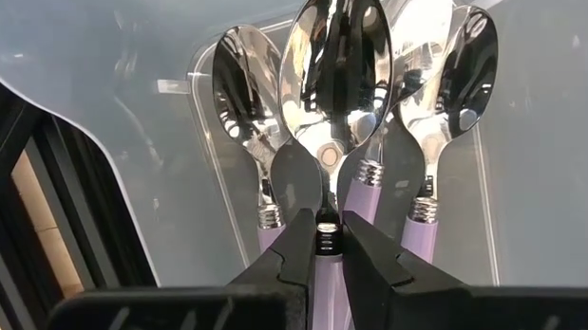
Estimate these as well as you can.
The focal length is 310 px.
Prompt: Can you tell how far the spot at (116, 193) is from the camera?
Response: 149 millimetres

Prompt: Work out how far the spot at (390, 258) is from the camera's viewpoint.
Response: 68 millimetres

Prompt: I wonder if the spot at (290, 219) is further away from the camera than the metal collar at pixel (326, 238). (Y/N)
Response: Y

Prompt: Tell me if the spot at (245, 234) is beyond 300 millimetres from the camera. (Y/N)
Response: N

Prompt: Which one is less deep in the scene, the lilac-handled silver spoon at pixel (335, 72) or the spot at (23, 190)?
Response: the lilac-handled silver spoon at pixel (335, 72)

Prompt: Quick one: depth of the spot at (122, 261)?
Response: 151 millimetres

Prompt: depth of the spot at (579, 130)
Response: 136 millimetres

Prompt: What is the distance between the metal collar at pixel (326, 238) and the spot at (579, 130), measured point to point?
Response: 132 millimetres

